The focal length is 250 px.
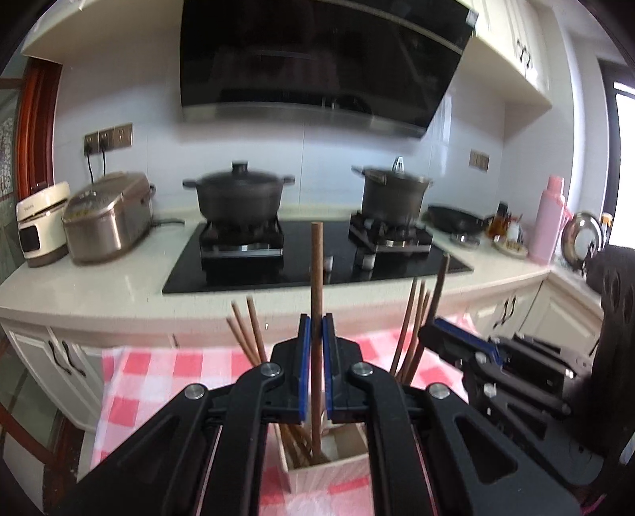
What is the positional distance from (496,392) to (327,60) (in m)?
0.828

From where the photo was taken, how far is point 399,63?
1.935 feet

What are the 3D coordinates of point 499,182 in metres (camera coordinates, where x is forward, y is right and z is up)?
(1.177, 1.129, 0.471)

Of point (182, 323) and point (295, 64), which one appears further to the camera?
point (295, 64)

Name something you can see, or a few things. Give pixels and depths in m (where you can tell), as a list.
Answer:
- black hob [305, 253]
- steel rice cooker [108, 216]: 0.456 m
- pink bottle [551, 218]

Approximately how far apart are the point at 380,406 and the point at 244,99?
827 mm

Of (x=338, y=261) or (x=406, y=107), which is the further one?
(x=406, y=107)

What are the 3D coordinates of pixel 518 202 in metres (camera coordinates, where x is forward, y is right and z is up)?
(1.053, 1.164, 0.325)

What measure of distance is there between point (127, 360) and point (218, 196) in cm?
41.5

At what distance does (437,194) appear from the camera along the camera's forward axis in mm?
1110

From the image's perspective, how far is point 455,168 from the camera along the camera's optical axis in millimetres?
1070

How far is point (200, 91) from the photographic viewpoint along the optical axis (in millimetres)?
569

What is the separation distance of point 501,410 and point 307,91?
2.775ft

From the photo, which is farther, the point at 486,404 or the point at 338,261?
the point at 338,261

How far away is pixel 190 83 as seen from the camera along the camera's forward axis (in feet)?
1.747

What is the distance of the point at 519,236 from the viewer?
916 mm

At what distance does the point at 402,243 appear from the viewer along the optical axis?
70.5 cm

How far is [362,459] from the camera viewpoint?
157mm
